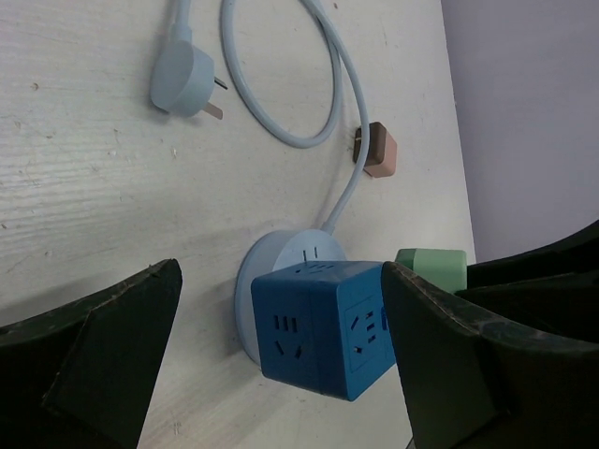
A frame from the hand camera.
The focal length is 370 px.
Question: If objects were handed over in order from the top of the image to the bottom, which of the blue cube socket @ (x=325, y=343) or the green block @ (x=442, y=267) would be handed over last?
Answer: the blue cube socket

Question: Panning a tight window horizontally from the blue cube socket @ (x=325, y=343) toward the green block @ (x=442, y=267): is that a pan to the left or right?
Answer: right

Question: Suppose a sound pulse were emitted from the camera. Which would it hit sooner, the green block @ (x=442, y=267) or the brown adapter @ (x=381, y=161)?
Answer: the green block

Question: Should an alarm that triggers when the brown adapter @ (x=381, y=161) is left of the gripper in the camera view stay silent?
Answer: yes

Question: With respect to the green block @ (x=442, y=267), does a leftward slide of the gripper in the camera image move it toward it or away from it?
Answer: away from it

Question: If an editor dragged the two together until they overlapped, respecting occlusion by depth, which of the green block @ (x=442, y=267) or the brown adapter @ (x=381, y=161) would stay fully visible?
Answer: the green block

